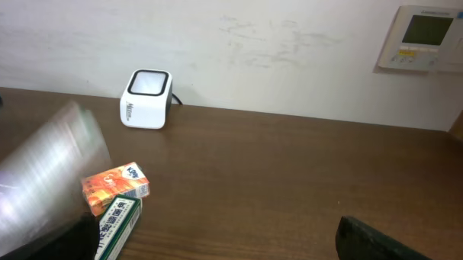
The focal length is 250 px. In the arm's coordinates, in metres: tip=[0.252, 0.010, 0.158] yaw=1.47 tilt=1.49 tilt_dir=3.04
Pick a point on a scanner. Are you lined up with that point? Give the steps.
Scanner: pixel (146, 99)
Where the gripper would land if lowered vertically: below the picture
Offset right in the picture ≈ -0.132 m
Offset up in the picture ≈ 0.389 m
Picture right, in the arm's axes = (cos(yaw), sin(yaw)) = (cos(1.47), sin(1.47)) = (0.101, 0.995)
Picture up, in the arm's axes = (-sin(yaw), cos(yaw)) = (-0.995, 0.101)
Move = offset right × picture right + offset up × picture up = -0.132 × (0.101, 0.995) + 0.389 × (-0.995, 0.101) = (-0.400, -0.092) m
Target = tip + move = (0.252, 0.010) + (-0.400, -0.092) = (-0.148, -0.082) m
Distance to move = √((-0.400)² + (-0.092)²) = 0.410 m
Lined up (within 0.02 m)? 0.410 ≥ 0.02, so no
